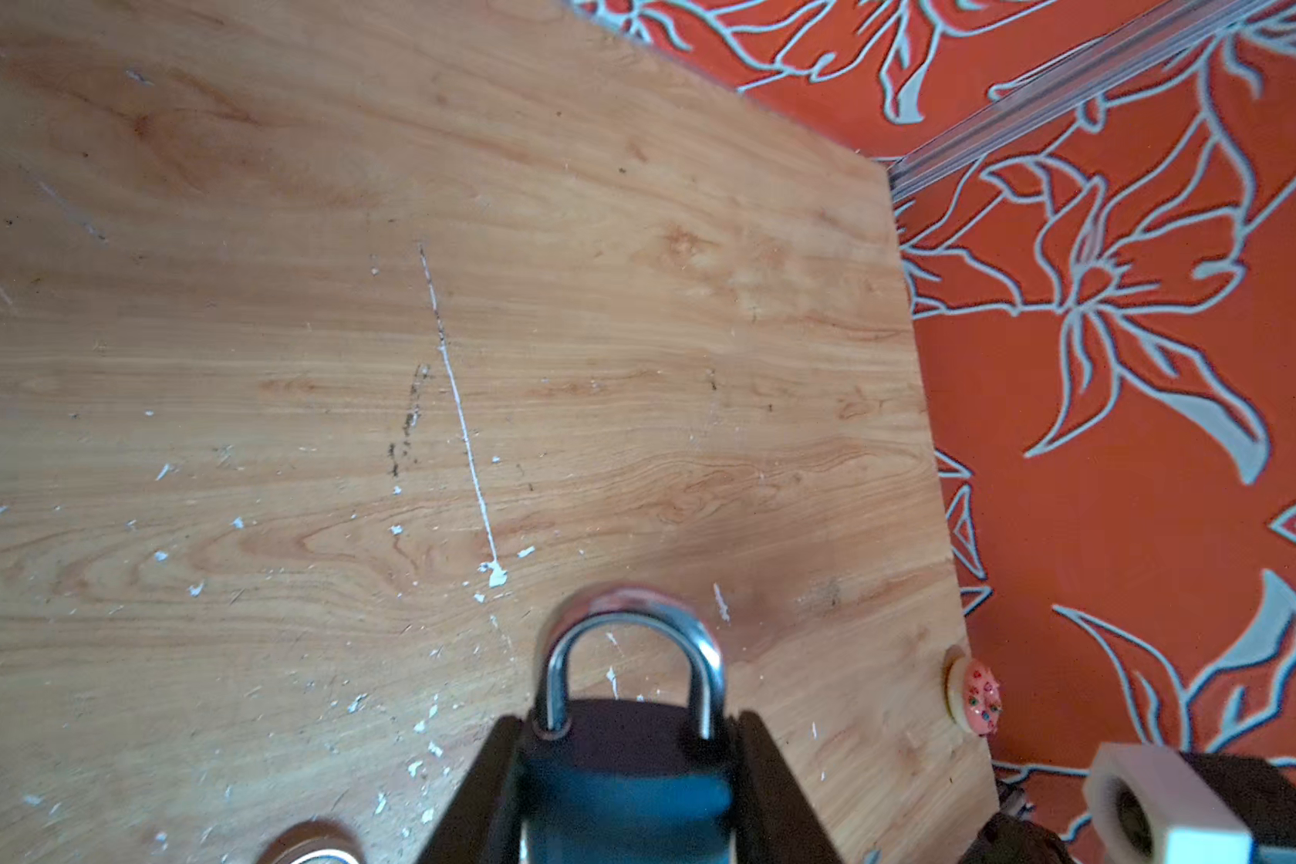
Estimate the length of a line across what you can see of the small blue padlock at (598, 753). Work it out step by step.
Real span ≈ 3.5 cm
Edge pixels: (521, 753), (733, 753)
Span in pixels = 733 - 521 = 212 px
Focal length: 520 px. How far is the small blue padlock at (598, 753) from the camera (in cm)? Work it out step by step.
Depth = focal length × real span / span in pixels = 520 × 3.5 / 212 = 8.6 cm
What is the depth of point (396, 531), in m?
0.26
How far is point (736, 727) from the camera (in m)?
0.09
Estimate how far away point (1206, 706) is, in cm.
49.7
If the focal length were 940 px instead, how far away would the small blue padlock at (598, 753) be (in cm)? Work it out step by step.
Depth = focal length × real span / span in pixels = 940 × 3.5 / 212 = 15.5 cm
